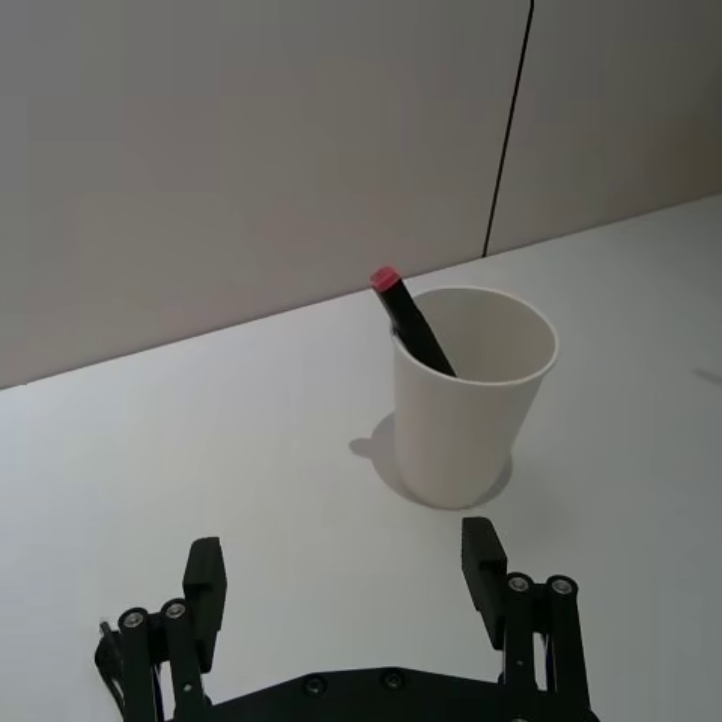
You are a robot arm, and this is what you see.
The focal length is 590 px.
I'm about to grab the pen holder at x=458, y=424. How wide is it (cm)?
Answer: Approx. 7.4 centimeters
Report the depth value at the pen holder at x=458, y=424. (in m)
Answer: Approx. 0.303 meters
